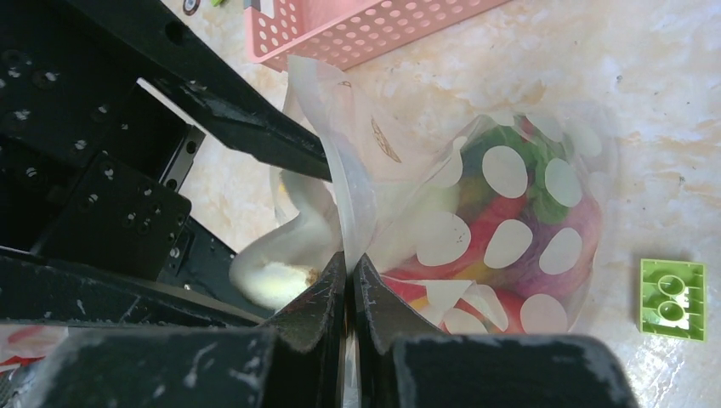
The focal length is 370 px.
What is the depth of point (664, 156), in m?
0.252
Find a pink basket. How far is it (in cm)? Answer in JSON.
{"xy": [338, 31], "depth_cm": 32.1}
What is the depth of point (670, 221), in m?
0.248
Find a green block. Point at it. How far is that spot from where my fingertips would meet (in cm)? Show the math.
Where the fingertips would meet: pixel (350, 257), depth ≈ 14.9 cm
Green block: pixel (672, 278), depth ≈ 23.2 cm
Forward = object depth - fingertip depth = 23.2 - 14.9 = 8.3 cm
Right of the fingertips ≈ 20.3 cm
Down from the fingertips ≈ 2.5 cm
Total distance = sqrt(forward^2 + right^2 + down^2) = sqrt(8.3^2 + 20.3^2 + 2.5^2) = 22.1 cm
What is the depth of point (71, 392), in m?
0.031
